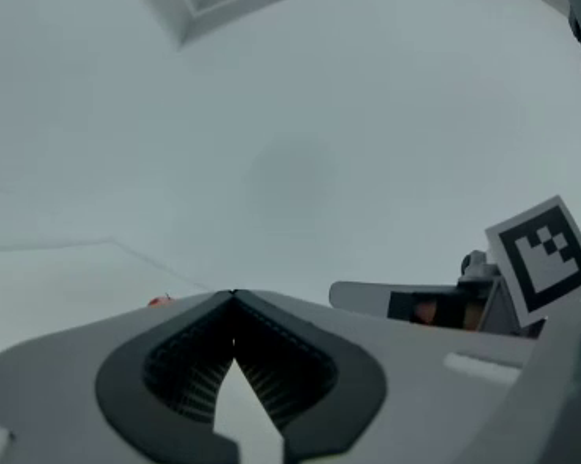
Depth of the surface at (147, 214) minus depth of the surface at (21, 238) (inches)? Answer: 13.9 inches
Find the distance between the surface at (147, 214) and the surface at (287, 263). Measure in inches. Answer: 19.3 inches
how far away is the surface at (186, 232) from the camera in this shot
Measure in inches. Answer: 28.0 inches
Find the distance between the surface at (395, 47) and the camera. Measure in inches. Answer: 26.0 inches
distance from camera to the surface at (207, 154) (inches)? Answer: 27.3 inches
Depth reading at the surface at (366, 125) (inches)? Answer: 26.8 inches
Could you estimate how far the surface at (287, 263) is from the camera (inches)? Answer: 28.0 inches
